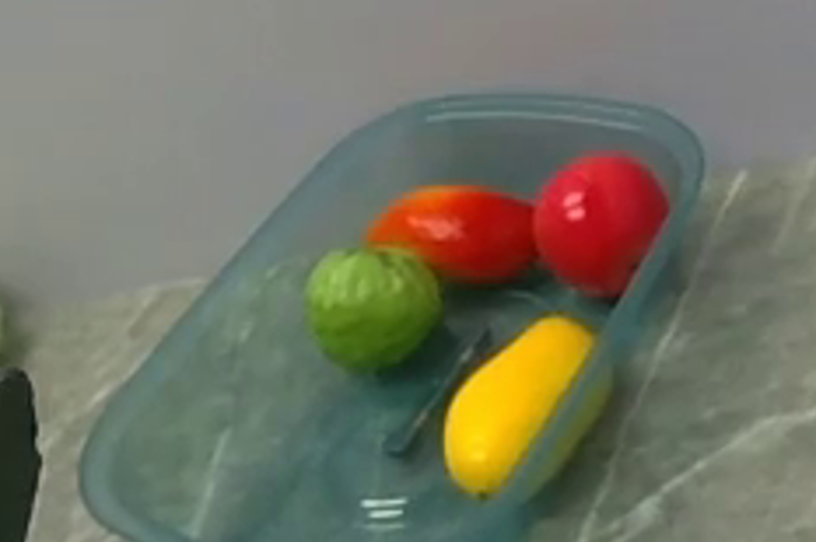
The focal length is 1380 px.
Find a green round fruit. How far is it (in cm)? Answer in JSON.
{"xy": [369, 295], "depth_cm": 76.2}
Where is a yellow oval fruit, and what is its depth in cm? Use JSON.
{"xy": [509, 396], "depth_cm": 67.9}
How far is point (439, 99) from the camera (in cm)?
86.6
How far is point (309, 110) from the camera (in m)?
0.892
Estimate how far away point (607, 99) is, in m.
0.817
